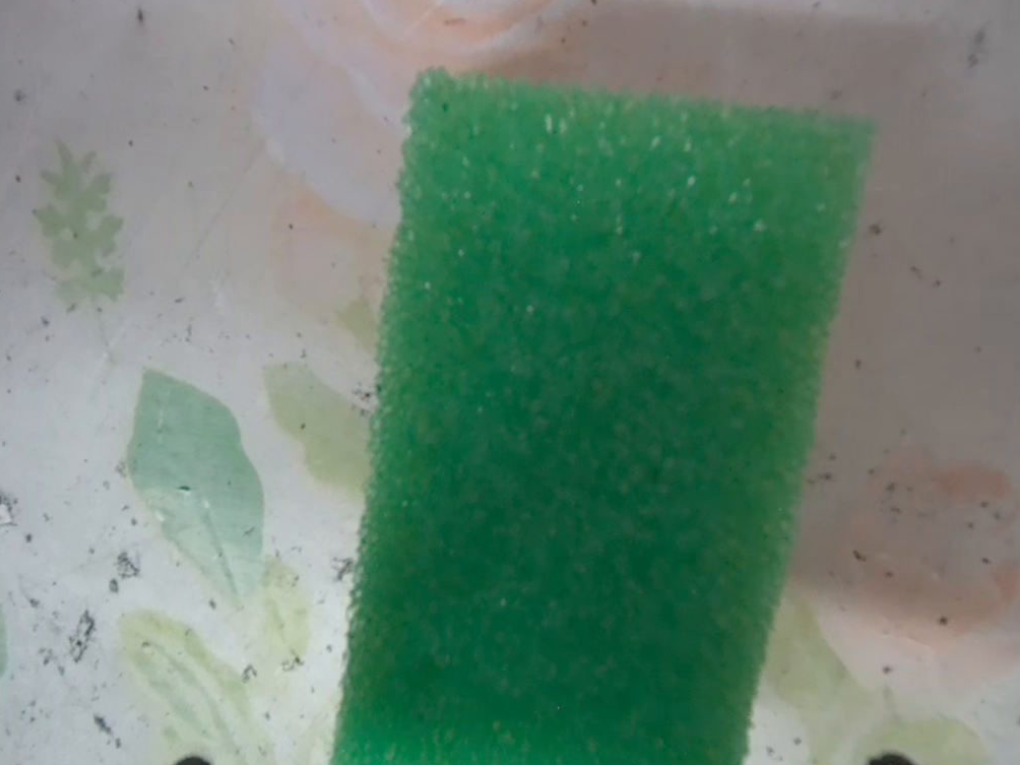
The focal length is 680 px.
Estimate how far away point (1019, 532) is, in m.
0.14
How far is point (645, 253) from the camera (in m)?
0.10
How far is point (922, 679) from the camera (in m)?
0.14
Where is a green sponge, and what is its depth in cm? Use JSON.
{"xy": [622, 240], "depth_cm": 10.0}
